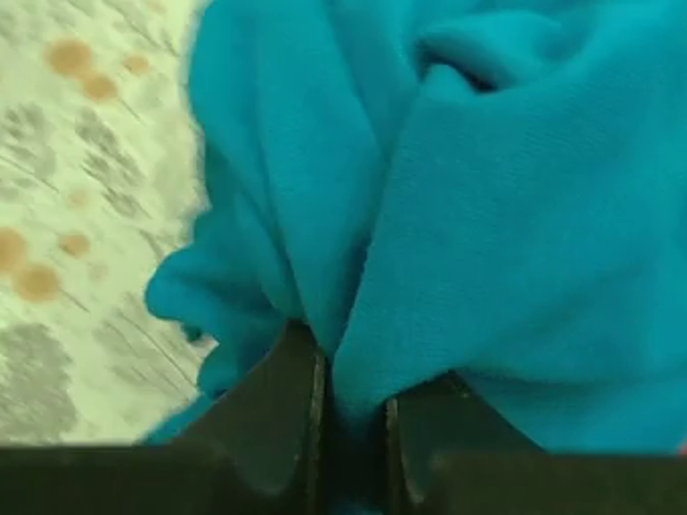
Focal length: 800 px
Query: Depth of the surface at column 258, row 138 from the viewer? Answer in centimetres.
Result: 12.0 cm
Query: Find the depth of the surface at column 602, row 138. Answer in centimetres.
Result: 10.6 cm
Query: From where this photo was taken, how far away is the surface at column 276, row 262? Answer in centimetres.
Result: 12.0 cm
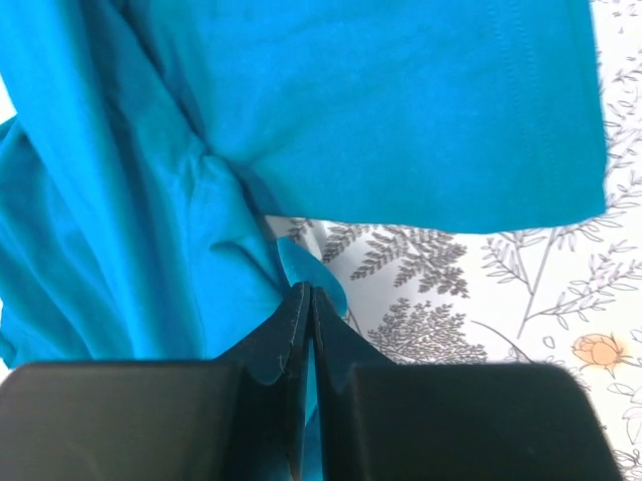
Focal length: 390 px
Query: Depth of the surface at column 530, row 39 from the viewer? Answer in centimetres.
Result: 13.4 cm
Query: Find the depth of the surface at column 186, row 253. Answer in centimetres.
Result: 18.3 cm
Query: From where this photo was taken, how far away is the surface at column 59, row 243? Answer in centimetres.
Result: 20.6 cm
